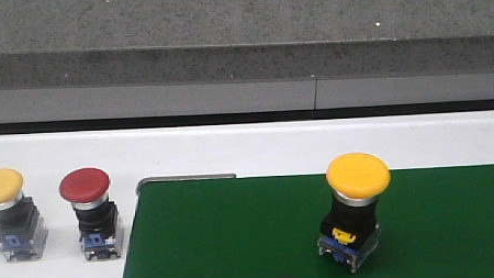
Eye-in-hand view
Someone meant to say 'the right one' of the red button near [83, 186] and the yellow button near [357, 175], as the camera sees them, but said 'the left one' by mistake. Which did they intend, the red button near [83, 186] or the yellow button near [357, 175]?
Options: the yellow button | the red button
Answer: the yellow button
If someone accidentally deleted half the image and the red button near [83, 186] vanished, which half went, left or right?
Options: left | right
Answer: left
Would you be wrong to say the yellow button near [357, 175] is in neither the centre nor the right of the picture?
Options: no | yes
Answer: yes
